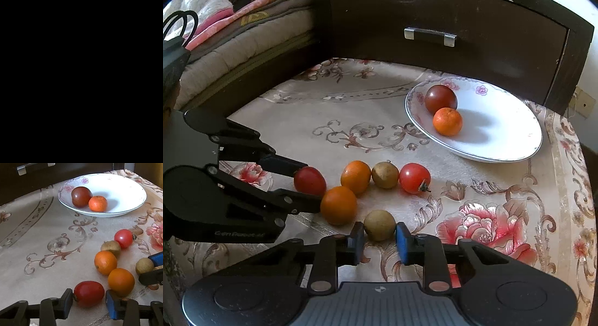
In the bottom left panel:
Operator: To grasp the oval red tomato at pixel (x=89, y=294), what opening width is needed?
Options: 3.3 cm | 1.6 cm | 2.3 cm | 1.1 cm
Robot: 3.3 cm
Operator: In this picture, how far from the camera is the oval red tomato at pixel (x=89, y=294)?
Options: 22.9 cm | 5.6 cm | 9.0 cm | 14.3 cm
Robot: 14.3 cm
